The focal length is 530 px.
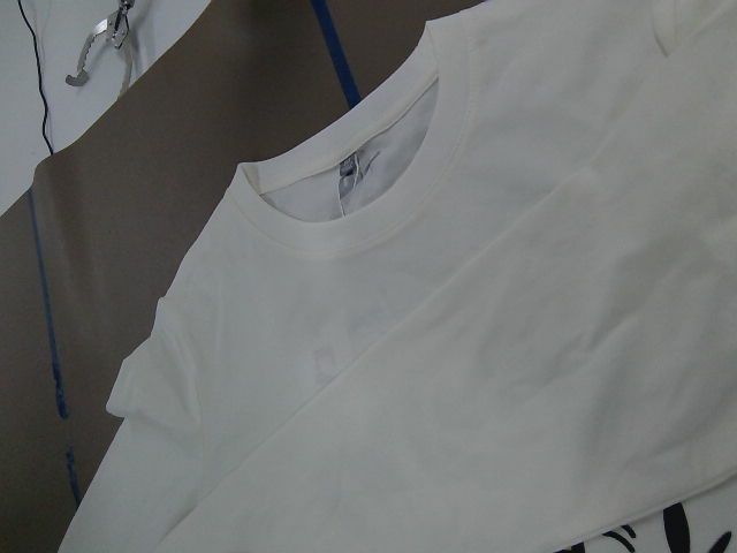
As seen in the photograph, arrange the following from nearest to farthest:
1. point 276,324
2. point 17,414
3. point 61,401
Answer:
point 276,324, point 61,401, point 17,414

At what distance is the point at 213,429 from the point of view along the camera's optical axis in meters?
0.395

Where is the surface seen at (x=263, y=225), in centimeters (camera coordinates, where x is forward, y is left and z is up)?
(38.9, 7.8, 3.6)

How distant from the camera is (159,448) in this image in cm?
42.9

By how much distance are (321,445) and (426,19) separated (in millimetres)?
277

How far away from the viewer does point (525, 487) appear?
27.2 cm

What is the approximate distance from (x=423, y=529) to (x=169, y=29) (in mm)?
621

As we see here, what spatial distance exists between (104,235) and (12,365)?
206mm

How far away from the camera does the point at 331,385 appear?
0.343 metres

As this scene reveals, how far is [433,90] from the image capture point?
0.324m

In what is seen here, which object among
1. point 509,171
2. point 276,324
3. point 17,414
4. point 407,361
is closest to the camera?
point 509,171

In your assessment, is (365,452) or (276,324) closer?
(365,452)

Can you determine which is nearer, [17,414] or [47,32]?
[17,414]

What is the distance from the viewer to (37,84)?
0.810 meters

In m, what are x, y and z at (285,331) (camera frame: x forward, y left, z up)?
(0.369, 0.059, -0.039)

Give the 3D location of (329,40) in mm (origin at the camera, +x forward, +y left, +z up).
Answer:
(371, 28, 163)

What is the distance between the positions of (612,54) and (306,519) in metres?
0.324

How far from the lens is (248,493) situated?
1.218 ft

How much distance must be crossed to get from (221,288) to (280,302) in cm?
6.1

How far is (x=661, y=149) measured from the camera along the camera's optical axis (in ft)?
0.835

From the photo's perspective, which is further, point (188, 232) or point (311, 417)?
point (188, 232)

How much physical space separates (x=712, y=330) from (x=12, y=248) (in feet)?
2.155

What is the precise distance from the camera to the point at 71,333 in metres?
0.512
